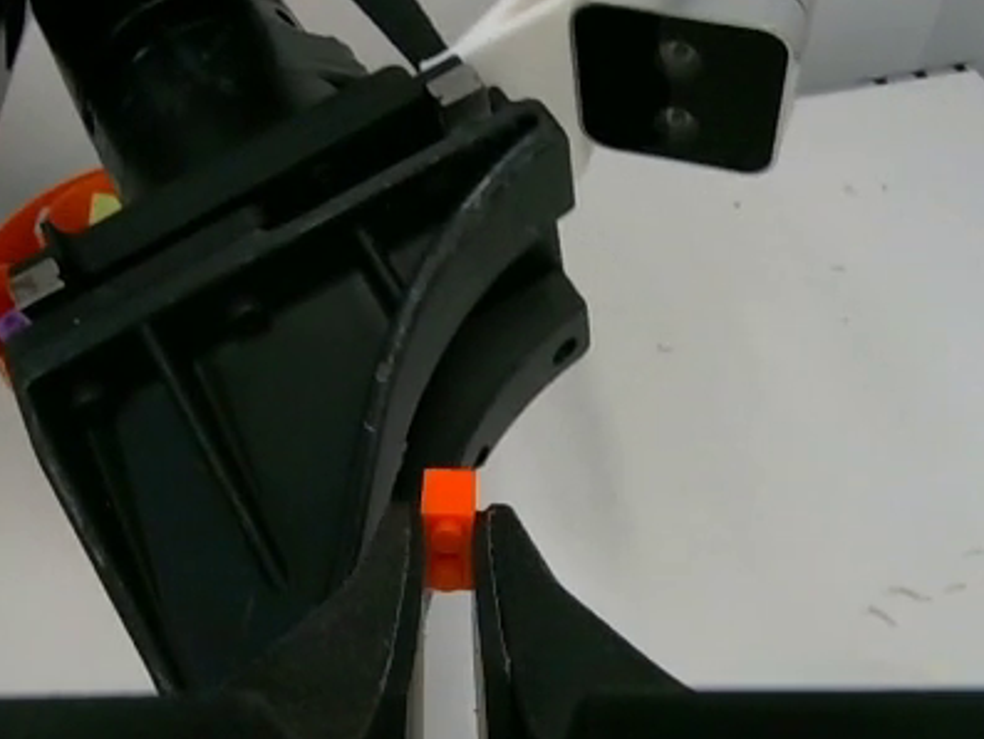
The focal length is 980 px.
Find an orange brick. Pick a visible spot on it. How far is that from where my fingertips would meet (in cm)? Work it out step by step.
Where the fingertips would meet: pixel (450, 536), depth ≈ 14.9 cm
Orange brick: pixel (447, 507), depth ≈ 13.7 cm
Forward = object depth - fingertip depth = 13.7 - 14.9 = -1.2 cm
Right of the fingertips ≈ 0.0 cm
Down from the fingertips ≈ -0.6 cm
Distance = sqrt(forward^2 + right^2 + down^2) = sqrt((-1.2)^2 + 0.0^2 + (-0.6)^2) = 1.3 cm
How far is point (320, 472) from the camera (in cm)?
15.9
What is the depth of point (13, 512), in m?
0.477
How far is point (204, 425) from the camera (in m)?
0.159
